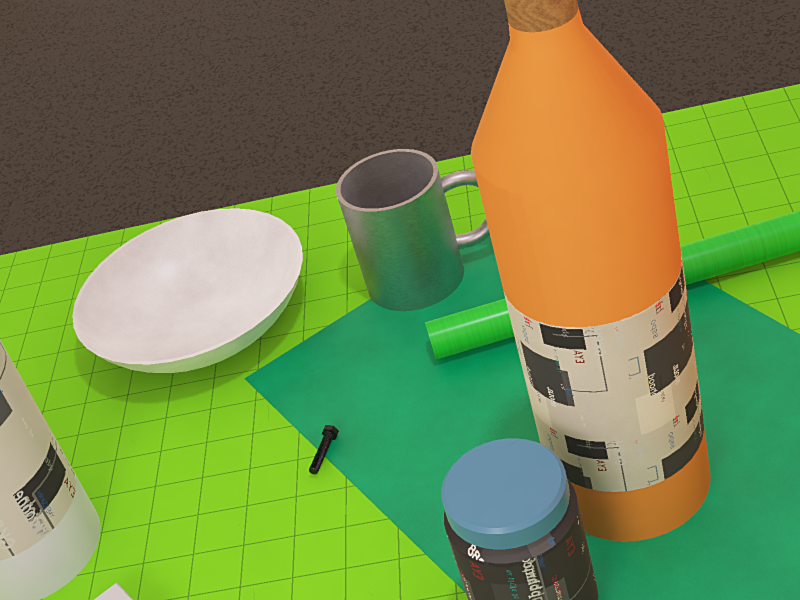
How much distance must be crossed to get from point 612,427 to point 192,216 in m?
0.43

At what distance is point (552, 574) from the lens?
642 mm

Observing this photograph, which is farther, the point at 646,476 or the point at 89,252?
the point at 89,252

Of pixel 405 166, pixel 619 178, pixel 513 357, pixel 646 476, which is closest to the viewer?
pixel 619 178

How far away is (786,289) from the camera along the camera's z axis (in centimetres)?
84.6

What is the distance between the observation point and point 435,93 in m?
2.39

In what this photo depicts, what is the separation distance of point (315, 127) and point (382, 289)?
1.52m

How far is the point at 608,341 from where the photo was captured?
632mm

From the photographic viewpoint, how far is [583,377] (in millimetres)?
649

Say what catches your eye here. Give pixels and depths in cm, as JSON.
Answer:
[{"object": "bowl", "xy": [189, 291], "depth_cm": 98.7}, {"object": "mug", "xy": [408, 232], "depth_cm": 87.5}]

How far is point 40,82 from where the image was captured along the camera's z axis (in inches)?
110.23

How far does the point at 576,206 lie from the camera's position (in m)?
0.58

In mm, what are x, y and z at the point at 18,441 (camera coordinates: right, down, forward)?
(-210, 78, 743)

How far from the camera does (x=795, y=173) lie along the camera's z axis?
0.93 m

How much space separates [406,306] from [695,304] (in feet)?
0.63

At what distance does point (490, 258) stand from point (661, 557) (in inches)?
11.49

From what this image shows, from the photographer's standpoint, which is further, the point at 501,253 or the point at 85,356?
the point at 85,356

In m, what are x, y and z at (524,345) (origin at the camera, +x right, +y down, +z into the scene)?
(0.061, 0.022, 0.663)
